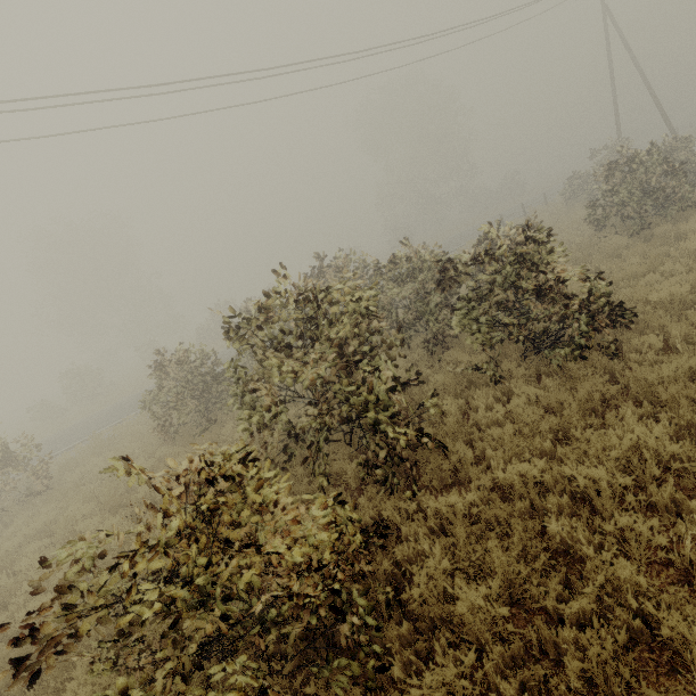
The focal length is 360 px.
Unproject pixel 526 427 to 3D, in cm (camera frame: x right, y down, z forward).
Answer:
(259, 116, 531)

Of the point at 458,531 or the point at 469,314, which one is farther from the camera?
the point at 469,314

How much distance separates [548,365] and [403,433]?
409 centimetres

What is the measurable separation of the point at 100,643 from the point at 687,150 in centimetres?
2246

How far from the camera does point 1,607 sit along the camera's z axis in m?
7.06

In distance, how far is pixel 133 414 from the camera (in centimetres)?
1867

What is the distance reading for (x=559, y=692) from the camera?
117 inches

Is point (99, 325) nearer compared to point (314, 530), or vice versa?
point (314, 530)

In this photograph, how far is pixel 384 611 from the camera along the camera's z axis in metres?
3.93

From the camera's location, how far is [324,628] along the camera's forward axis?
12.0 feet

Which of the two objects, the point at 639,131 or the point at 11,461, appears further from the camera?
the point at 639,131

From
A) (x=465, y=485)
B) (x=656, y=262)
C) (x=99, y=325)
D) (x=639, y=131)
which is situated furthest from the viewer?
(x=639, y=131)

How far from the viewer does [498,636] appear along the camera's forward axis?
330 centimetres

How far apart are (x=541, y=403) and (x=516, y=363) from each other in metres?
1.40

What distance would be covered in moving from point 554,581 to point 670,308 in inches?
261

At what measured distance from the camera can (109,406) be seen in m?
24.2

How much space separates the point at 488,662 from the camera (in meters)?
3.03

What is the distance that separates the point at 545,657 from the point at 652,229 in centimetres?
1404

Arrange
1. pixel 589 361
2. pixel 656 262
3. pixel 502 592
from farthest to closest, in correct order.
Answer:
1. pixel 656 262
2. pixel 589 361
3. pixel 502 592

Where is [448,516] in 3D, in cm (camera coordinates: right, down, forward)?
(129, 217, 469)
